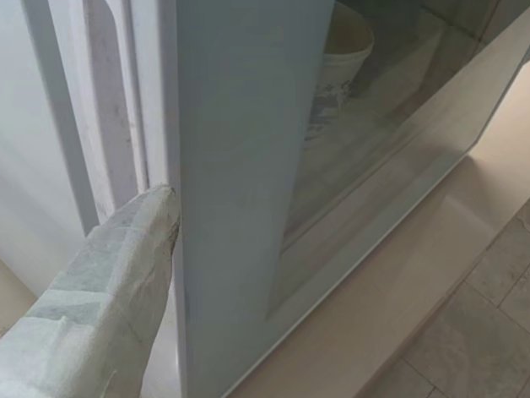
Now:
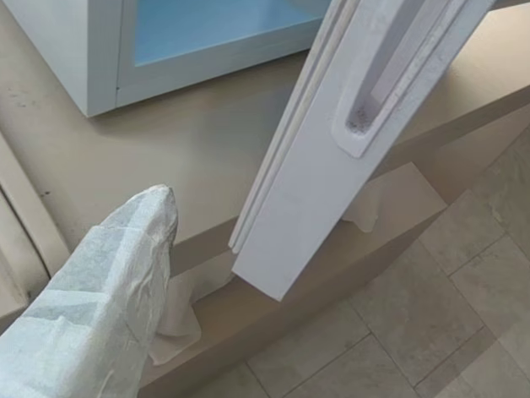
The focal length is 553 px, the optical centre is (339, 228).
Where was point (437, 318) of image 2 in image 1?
[498, 354]
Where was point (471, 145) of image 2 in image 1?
hidden
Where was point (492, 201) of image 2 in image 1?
[522, 215]
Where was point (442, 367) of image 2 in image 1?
out of view
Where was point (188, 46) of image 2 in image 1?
hidden
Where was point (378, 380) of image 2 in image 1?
out of view
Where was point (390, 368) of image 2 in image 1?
out of view
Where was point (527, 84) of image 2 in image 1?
out of view
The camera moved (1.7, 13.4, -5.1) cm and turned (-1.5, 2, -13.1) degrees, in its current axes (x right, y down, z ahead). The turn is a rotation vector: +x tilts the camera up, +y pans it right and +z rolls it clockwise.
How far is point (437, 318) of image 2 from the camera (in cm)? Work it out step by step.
Match in image 1: (498, 354)
Lens distortion: small
Corrected for the turn = (498, 354) rotated by (1.5, -2, 13.1) degrees = (446, 368)
Shift in y = 368 - 318 = 50 px
Pixels from centre = 368 - 228 = 140 px
Depth = (focal length * move down - pixels from centre * move ahead) / shift = (553 * 13.4 - 140 * (-5.1)) / 50 = (7410.2 - (-714)) / 50 = 8124.2 / 50 = 162.5 cm
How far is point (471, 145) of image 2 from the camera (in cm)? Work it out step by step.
Match in image 1: hidden, so can't triangulate
Estimated depth ~ 110.0 cm
